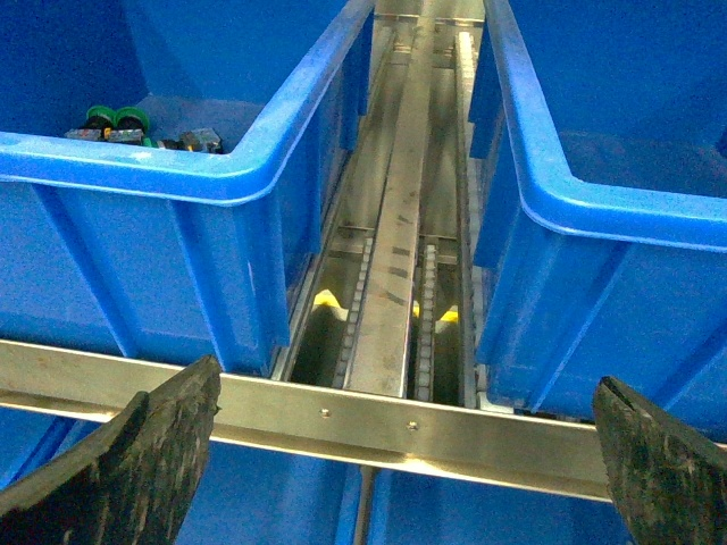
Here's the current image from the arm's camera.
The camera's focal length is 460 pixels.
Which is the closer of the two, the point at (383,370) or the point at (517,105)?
The point at (517,105).
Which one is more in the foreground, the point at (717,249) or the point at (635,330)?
The point at (717,249).
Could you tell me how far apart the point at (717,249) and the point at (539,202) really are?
Approx. 6.7cm.
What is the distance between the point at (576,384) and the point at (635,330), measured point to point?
Approx. 5.4cm.
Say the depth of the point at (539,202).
Approx. 17.6cm.
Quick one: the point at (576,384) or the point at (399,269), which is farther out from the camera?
The point at (399,269).
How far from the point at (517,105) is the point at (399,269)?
Approx. 16.6cm.
